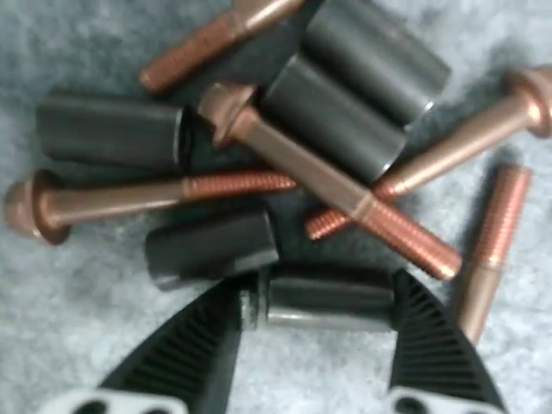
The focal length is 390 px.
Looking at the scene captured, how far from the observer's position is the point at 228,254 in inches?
4.01

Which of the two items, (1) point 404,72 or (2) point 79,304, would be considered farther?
(2) point 79,304

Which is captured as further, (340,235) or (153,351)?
(340,235)

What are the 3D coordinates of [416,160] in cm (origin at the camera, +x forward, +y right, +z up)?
(10.2, 3.4, 1.2)

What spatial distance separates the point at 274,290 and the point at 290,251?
14 mm

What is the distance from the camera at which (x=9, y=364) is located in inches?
4.86

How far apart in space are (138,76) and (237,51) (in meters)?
0.027

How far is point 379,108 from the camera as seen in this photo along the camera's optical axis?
3.76 inches

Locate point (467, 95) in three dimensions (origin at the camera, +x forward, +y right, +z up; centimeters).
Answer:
(10.4, 4.8, 3.0)

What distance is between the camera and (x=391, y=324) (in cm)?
11.0

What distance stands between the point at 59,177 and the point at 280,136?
62mm

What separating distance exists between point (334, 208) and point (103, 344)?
0.276 ft

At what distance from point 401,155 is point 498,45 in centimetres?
3.6

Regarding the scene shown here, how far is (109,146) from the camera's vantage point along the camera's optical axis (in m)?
0.094

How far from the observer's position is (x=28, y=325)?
119 millimetres

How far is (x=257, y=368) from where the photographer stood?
0.126 meters

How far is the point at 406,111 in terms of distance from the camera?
92mm

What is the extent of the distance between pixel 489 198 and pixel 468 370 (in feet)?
0.161

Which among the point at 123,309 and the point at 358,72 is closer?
the point at 358,72

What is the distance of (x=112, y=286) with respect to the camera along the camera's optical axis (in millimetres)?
116

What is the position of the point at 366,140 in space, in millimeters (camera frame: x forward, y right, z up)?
(89, 18, 15)
